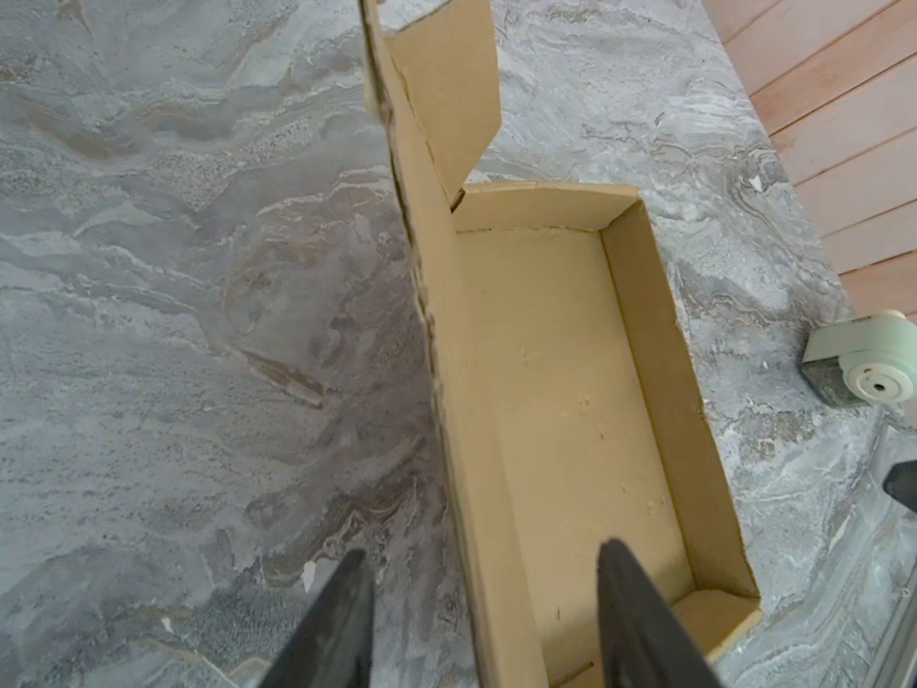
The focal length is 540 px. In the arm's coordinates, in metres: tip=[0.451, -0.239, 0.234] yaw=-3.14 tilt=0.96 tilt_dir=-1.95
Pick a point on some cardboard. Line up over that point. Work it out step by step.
Cardboard: at (577, 442)
Where the gripper would land: (274, 534)
Error right in the picture ~ 0.189 m
Error up in the picture ~ 0.049 m
Picture right, in the arm's axes = (cos(yaw), sin(yaw)) = (cos(-3.14), sin(-3.14)) = (-1.000, -0.002)
Picture up, in the arm's axes = (-sin(yaw), cos(yaw)) = (0.002, -1.000)
Move = error right * picture right + error up * picture up = 0.189 * (-1.000, -0.002) + 0.049 * (0.002, -1.000) = (-0.189, -0.049) m
Target = tip + move = (0.451, -0.239) + (-0.189, -0.049) = (0.262, -0.288) m
Distance to move = sqrt((-0.189)**2 + (-0.049)**2) = 0.195 m
Lined up before the move (within 0.02 m)? 0.195 >= 0.02, so no
